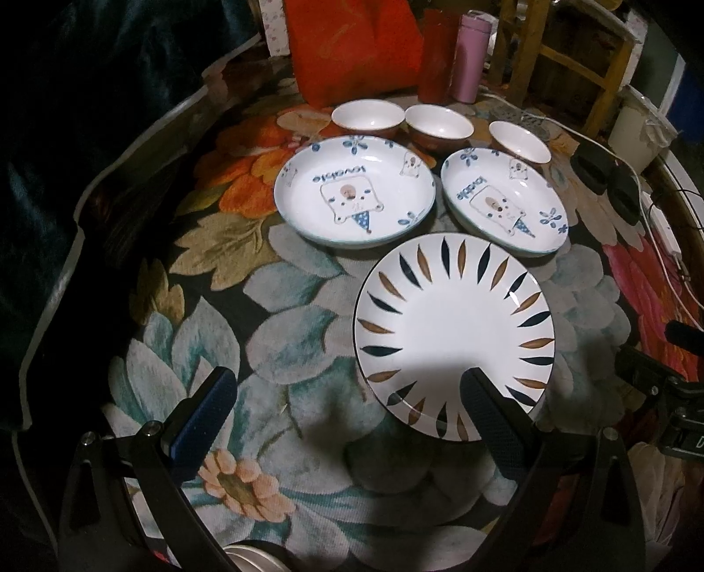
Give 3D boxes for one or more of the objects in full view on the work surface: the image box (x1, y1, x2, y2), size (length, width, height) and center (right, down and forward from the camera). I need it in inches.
white bear print bowl: [274, 136, 435, 249]; [7.0, 6.8, 1.5]; [0.1, -4.7, 12.4] in

